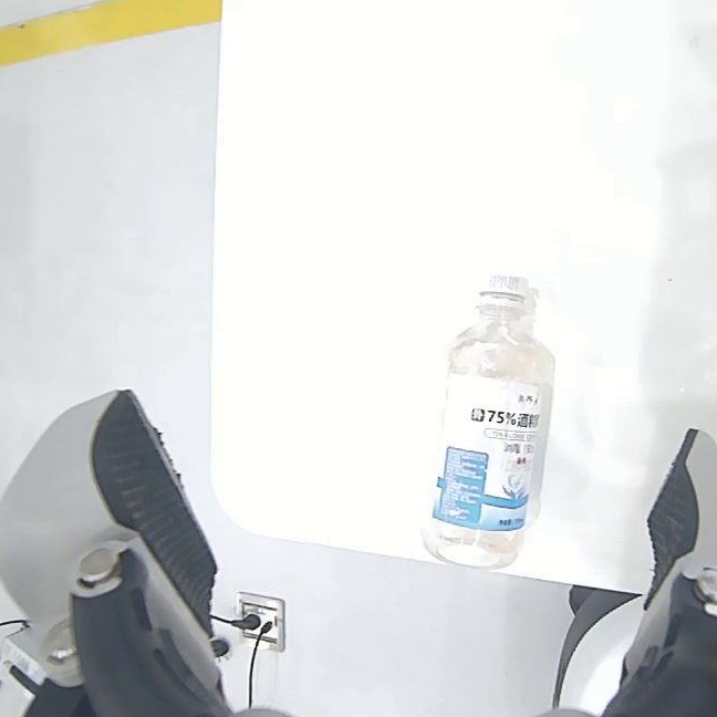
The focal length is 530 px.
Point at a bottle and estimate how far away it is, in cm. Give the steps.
Location: (498, 365)
Opposite edges: (473, 566), (514, 276)
Size in the image = √((514 − 473)² + (566 − 276)²) = 293 px
True size ≈ 17.8 cm
Depth = focal length × true size ÷ size in the image = 530 × 17.8 ÷ 293 = 32.2 cm
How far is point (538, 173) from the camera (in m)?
0.351
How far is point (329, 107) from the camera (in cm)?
38.5
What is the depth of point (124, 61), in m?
1.123
